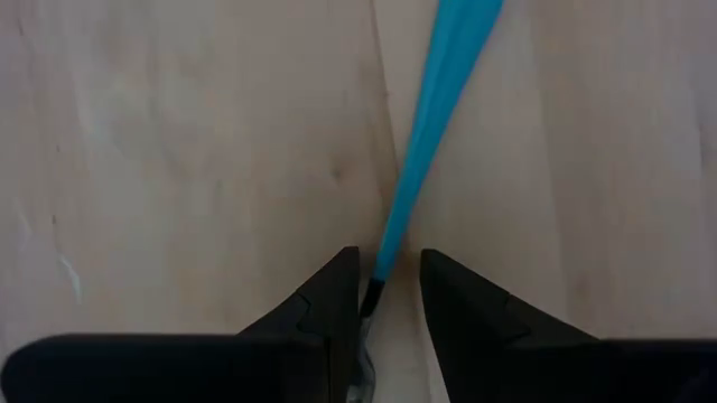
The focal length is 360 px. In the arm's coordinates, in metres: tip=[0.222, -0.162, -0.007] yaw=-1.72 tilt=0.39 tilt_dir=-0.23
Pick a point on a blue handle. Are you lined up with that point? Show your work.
Blue handle: pixel (452, 37)
Going straight down, the gripper lands at: (394, 268)
Gap right in the picture ≈ 0.017 m
Gap up in the picture ≈ 0.067 m
Picture right, in the arm's axes = (cos(yaw), sin(yaw)) = (cos(-1.72), sin(-1.72)) = (-0.149, -0.989)
Picture up, in the arm's axes = (-sin(yaw), cos(yaw)) = (0.989, -0.149)
Move = gap right · picture right + gap up · picture up = 0.017 · (-0.149, -0.989) + 0.067 · (0.989, -0.149) = (0.064, -0.027) m
Goal = tip + move = (0.222, -0.162) + (0.064, -0.027) = (0.286, -0.189) m
Distance to move = √(0.064² + (-0.027)²) = 0.069 m
Lined up (within 0.02 m)? 0.069 ≥ 0.02, so no
